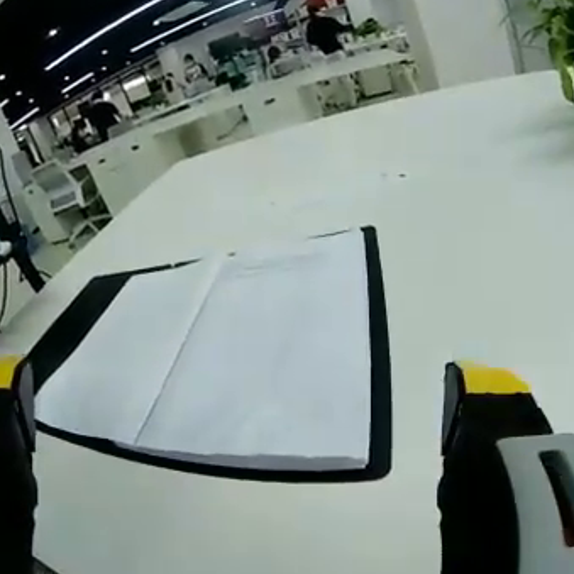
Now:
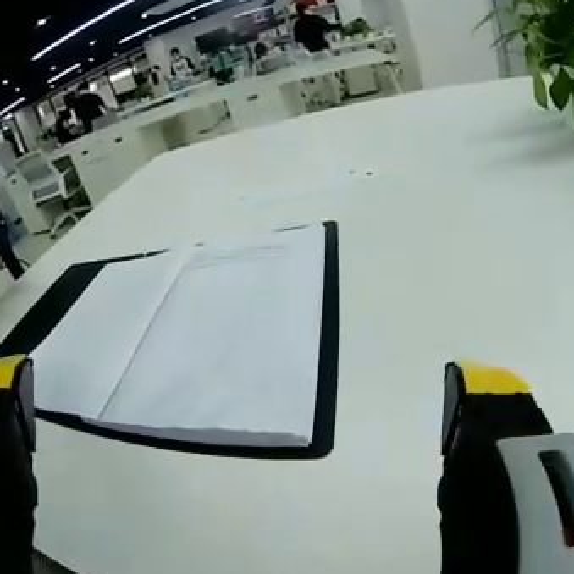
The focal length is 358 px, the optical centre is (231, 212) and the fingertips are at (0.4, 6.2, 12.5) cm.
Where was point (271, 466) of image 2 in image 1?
[325, 490]
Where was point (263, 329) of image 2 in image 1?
[309, 344]
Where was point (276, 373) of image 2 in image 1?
[327, 391]
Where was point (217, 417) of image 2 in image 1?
[266, 441]
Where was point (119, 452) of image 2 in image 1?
[157, 479]
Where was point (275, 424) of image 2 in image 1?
[330, 446]
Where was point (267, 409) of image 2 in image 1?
[320, 431]
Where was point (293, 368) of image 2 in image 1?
[345, 385]
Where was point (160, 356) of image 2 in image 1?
[198, 375]
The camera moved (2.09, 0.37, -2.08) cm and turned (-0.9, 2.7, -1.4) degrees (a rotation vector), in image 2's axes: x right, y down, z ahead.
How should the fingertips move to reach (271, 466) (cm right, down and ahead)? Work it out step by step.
Same point in image 1: (325, 490)
Lens distortion: too large to triangulate
Depth by eye ≈ 20.1 cm
Right of the camera ≈ 2.8 cm
Down from the camera ≈ 17.6 cm
Offset = (right, down, depth) − fingertips = (2.8, 17.6, 20.1) − (0.4, 6.2, 12.5) = (2.4, 11.4, 7.6) cm
Is that point where the fingertips would close? no
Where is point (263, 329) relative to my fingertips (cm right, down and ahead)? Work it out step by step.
Same point in image 1: (309, 344)
Lens distortion: too large to triangulate
Depth by eye ≈ 31.9 cm
Right of the camera ≈ 3.0 cm
Down from the camera ≈ 10.9 cm
Offset = (right, down, depth) − fingertips = (3.0, 10.9, 31.9) − (0.4, 6.2, 12.5) = (2.6, 4.7, 19.4) cm
Is that point where the fingertips would close? no
